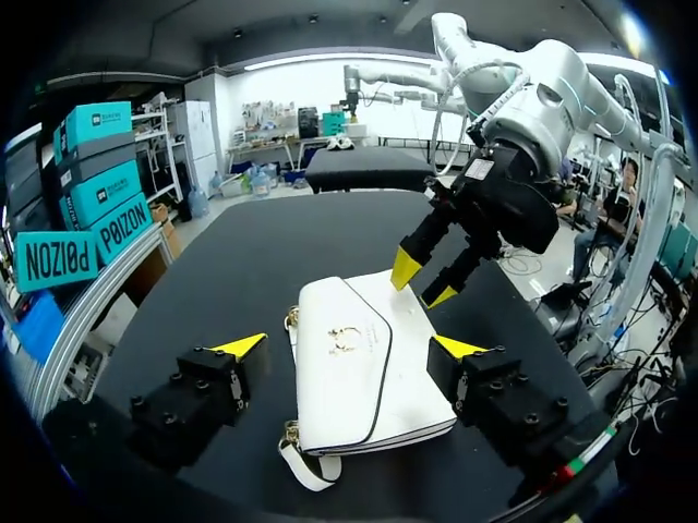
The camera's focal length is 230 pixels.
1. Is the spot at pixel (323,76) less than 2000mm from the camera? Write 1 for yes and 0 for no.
0
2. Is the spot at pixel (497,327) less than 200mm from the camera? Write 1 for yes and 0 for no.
0
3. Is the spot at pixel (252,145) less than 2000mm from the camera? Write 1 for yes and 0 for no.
0
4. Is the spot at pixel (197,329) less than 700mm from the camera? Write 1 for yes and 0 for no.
1
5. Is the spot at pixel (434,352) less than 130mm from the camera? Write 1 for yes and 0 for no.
1
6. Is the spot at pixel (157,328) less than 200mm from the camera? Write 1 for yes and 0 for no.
0
